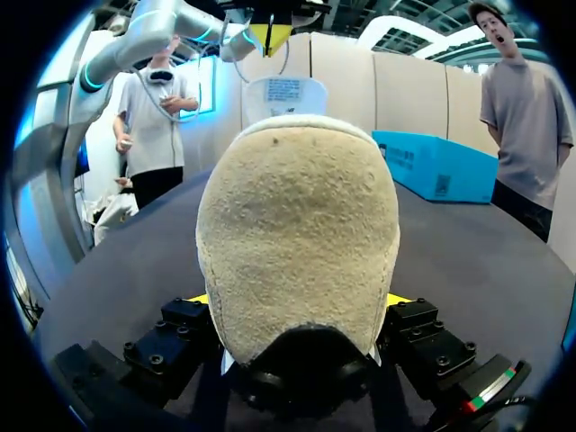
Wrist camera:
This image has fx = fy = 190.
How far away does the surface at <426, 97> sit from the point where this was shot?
roughly 127.1 centimeters
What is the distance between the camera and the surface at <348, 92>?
roughly 138.8 centimeters
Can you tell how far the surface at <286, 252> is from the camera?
roughly 5.4 centimeters
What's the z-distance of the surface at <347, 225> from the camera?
roughly 5.5 centimeters
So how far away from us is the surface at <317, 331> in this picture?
roughly 5.1 centimeters
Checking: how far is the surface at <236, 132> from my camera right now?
roughly 170.7 centimeters
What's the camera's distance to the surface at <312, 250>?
roughly 5.4 centimeters
